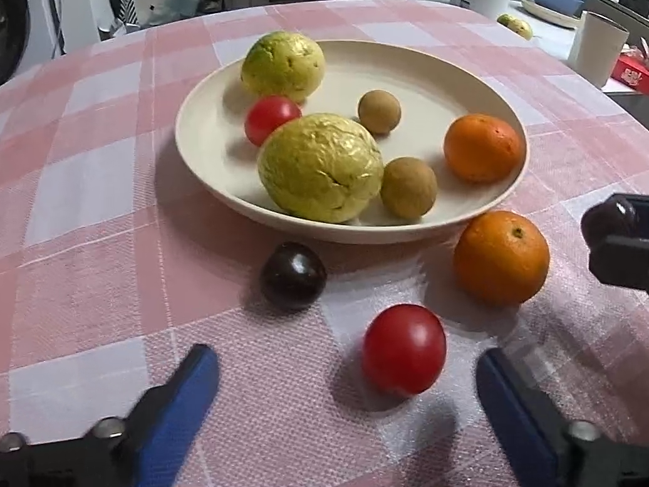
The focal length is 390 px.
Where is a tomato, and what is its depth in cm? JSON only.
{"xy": [404, 348], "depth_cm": 11.3}
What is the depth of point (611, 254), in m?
0.11
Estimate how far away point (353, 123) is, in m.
0.15
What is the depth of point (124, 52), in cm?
33.3
